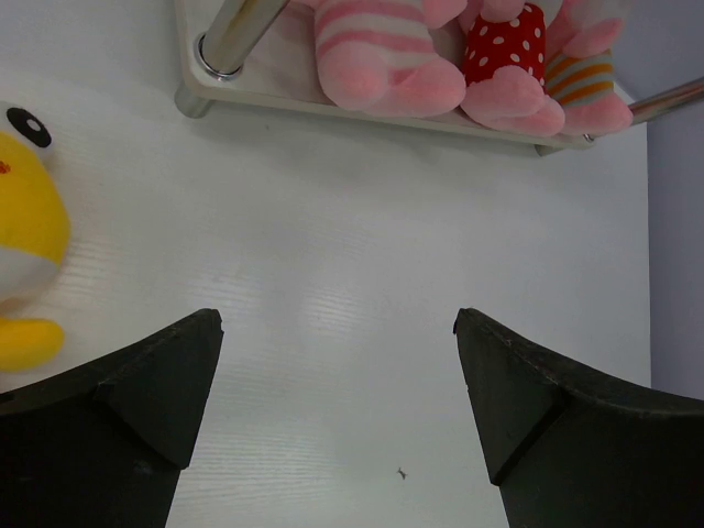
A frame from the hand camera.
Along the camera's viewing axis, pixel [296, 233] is 35.3 centimeters out.
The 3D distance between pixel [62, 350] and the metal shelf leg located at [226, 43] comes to 20.3 centimeters.
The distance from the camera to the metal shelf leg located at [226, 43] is 23.7 centimeters.
